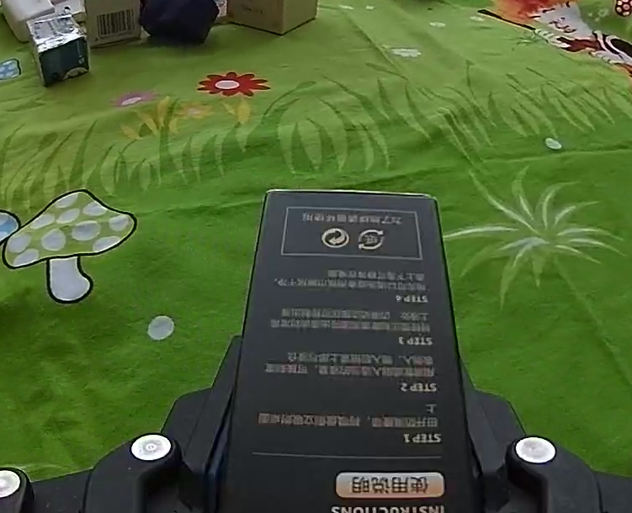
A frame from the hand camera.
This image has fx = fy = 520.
**Range to the surface at (x=549, y=409)? Answer in a sentence.**
It's about 16.1 cm away.

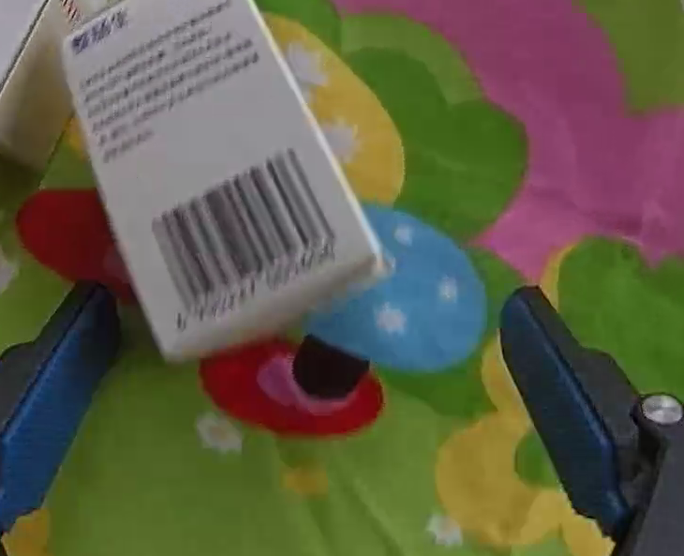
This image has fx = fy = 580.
**Range to the surface at (x=251, y=203)? Answer in a sentence.**
It's about 8.9 cm away.

